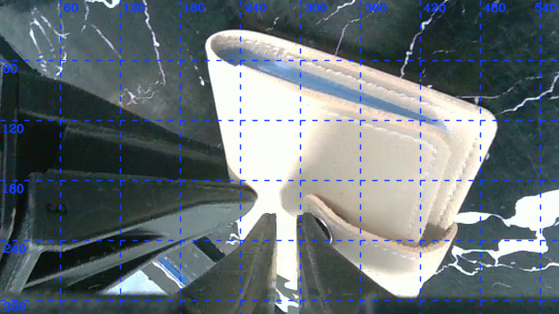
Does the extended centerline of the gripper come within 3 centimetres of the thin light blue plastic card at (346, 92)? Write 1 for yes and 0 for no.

0

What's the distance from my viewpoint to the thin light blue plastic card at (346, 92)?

The thin light blue plastic card at (346, 92) sits about 11.8 centimetres away.

